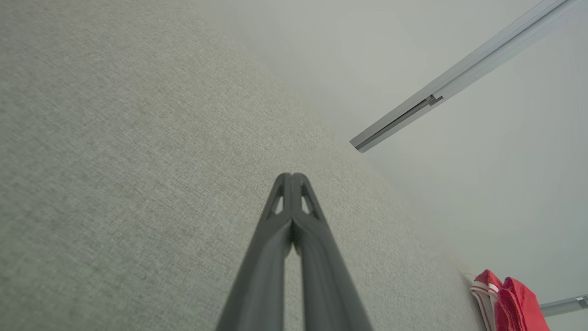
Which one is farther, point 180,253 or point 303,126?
point 303,126

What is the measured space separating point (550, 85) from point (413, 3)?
0.387 m

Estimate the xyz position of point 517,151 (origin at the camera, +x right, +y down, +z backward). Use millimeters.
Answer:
(623, -40, -672)

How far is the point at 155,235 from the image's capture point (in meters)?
0.154

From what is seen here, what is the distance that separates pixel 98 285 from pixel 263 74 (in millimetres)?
311

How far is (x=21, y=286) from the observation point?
0.109 metres

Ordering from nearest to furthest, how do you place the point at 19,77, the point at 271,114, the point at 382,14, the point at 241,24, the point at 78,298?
the point at 78,298, the point at 19,77, the point at 271,114, the point at 382,14, the point at 241,24

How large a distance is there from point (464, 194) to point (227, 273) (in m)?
0.856

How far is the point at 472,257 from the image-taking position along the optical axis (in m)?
0.929

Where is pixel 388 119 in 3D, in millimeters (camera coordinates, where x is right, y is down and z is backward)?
(270, -131, -711)

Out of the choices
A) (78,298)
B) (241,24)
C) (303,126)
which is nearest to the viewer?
(78,298)

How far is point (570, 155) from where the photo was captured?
640mm

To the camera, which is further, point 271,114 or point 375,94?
point 375,94

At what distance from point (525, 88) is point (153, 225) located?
0.810 metres

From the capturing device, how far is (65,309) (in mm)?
115

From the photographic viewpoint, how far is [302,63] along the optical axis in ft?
2.201

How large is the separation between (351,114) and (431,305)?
52.6 cm

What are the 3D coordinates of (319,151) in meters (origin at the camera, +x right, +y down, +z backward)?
(0.034, -0.019, -0.338)

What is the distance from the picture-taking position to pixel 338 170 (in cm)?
34.3

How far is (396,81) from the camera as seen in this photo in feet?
2.108

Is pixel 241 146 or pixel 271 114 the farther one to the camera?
pixel 271 114

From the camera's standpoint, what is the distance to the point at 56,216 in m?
0.129

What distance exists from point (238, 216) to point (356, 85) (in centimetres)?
58.0
